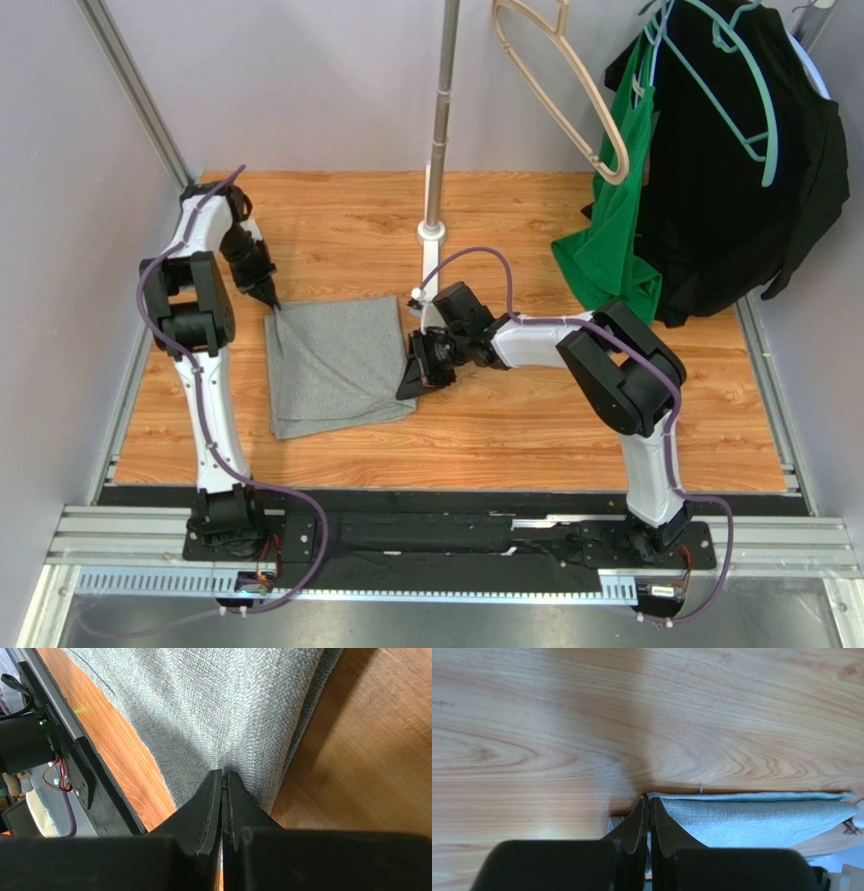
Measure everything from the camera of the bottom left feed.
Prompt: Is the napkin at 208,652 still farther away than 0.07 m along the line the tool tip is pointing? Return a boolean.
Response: False

